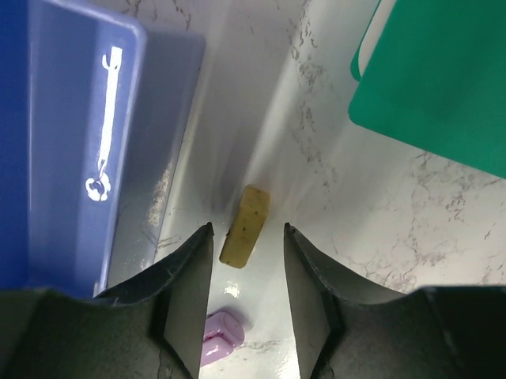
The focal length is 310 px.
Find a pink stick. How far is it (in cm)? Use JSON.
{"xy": [220, 335], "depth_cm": 17.2}
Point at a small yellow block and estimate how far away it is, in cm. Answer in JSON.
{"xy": [246, 226], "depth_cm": 13.5}
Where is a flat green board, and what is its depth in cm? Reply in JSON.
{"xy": [443, 79], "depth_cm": 8.9}
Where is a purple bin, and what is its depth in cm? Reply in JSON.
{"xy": [96, 151], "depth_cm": 14.4}
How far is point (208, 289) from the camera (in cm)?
12.8
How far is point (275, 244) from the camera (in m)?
0.16
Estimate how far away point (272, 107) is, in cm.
13.2
